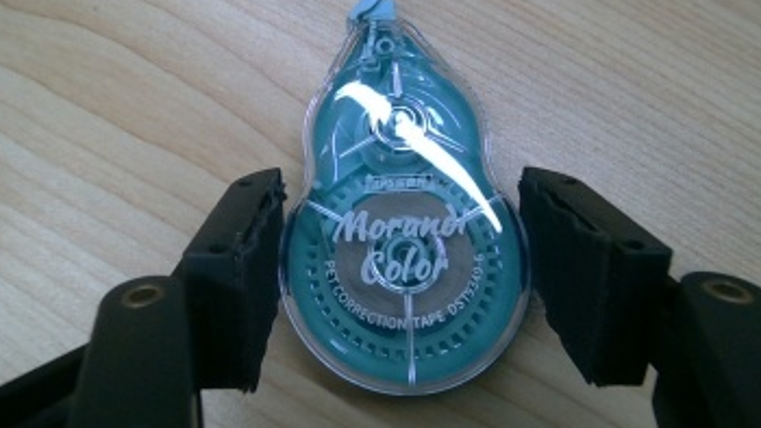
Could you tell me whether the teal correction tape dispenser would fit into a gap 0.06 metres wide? yep
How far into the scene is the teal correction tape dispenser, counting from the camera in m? It's roughly 0.08 metres from the lens.
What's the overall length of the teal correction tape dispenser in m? Looks like 0.06 metres.
